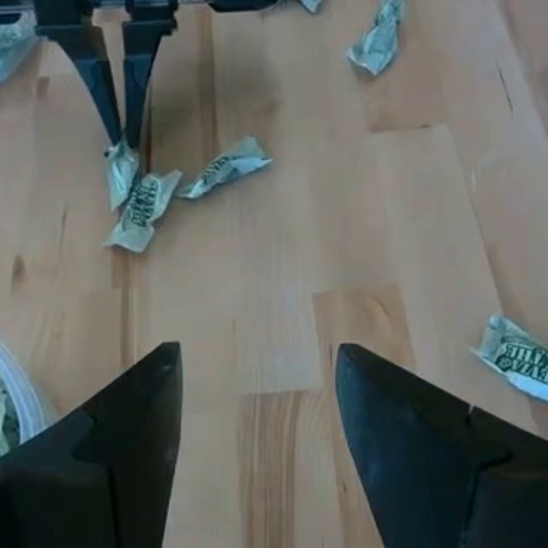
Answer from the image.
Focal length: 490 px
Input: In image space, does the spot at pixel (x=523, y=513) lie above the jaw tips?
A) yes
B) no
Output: B)
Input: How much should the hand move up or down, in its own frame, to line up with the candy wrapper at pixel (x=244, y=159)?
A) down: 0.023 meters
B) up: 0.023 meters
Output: B)
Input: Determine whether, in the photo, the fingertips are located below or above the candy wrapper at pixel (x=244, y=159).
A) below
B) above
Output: A)
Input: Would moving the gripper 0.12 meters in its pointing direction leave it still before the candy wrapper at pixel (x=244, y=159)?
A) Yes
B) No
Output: A)
